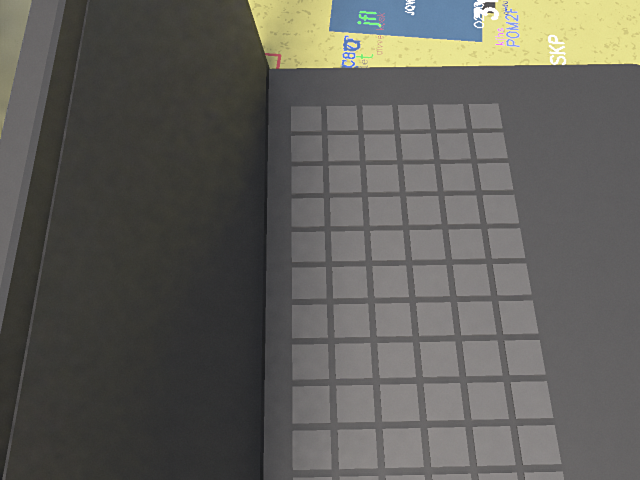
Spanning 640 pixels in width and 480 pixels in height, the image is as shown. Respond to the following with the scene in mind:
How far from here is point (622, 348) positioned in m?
0.317

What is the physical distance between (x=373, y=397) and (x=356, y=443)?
21 millimetres

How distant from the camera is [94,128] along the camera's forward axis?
15.8 cm

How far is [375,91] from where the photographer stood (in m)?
0.384

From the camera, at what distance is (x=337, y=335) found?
31.8cm

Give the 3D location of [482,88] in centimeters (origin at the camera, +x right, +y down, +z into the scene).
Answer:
(8.8, -8.2, 38.5)

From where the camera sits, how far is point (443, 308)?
1.063 feet

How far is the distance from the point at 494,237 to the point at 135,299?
0.700ft

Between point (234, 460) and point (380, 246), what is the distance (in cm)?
13.2

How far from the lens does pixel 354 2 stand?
1.413 feet

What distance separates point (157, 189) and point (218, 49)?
0.339 ft

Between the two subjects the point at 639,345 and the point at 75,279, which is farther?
the point at 639,345

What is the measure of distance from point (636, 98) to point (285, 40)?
19.9cm

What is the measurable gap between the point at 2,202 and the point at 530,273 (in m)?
0.260

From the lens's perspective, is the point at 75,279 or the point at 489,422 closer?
the point at 75,279

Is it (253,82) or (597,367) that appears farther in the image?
(253,82)

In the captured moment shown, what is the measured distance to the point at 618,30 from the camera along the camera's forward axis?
0.421 m

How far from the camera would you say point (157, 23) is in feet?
0.680

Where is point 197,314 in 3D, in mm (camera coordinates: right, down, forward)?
(-38, 23, 220)

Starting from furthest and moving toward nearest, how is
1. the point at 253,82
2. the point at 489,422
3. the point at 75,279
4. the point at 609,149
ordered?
1. the point at 609,149
2. the point at 253,82
3. the point at 489,422
4. the point at 75,279

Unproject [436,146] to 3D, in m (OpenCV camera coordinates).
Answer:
(0.060, -0.049, 0.367)

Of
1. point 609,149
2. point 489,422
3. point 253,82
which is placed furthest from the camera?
point 609,149

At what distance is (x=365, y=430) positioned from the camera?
29.8cm
